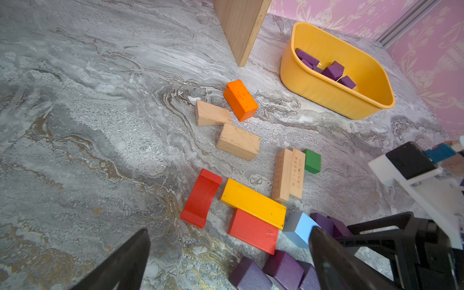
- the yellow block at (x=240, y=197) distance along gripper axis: 9.9 cm
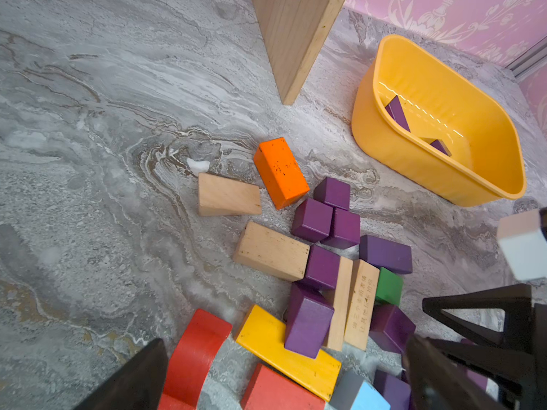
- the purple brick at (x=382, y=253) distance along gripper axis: 15.3 cm
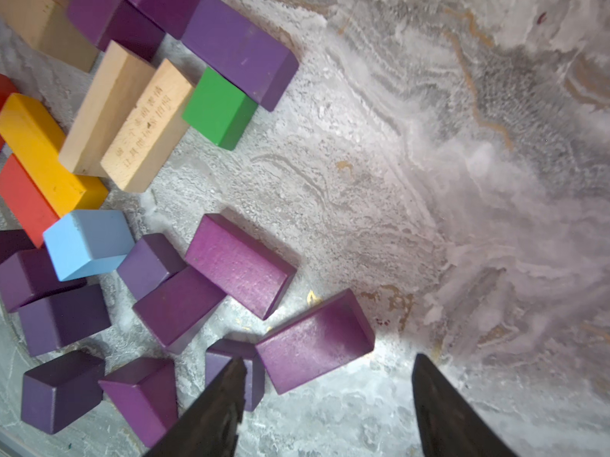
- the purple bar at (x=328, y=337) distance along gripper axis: 3.1 cm
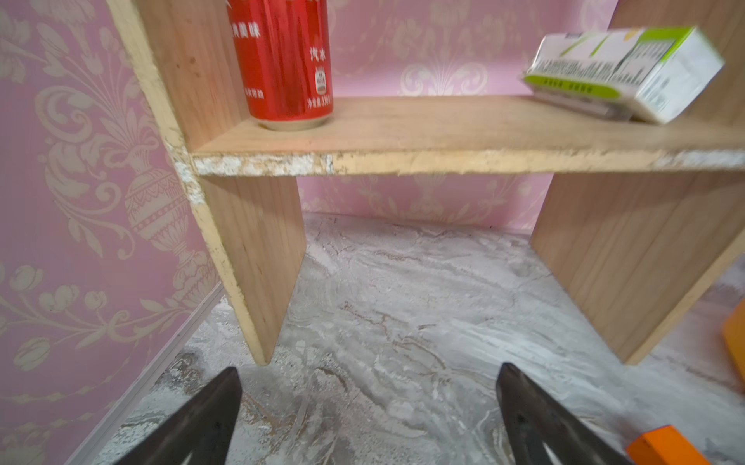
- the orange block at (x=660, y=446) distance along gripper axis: 4.1 cm
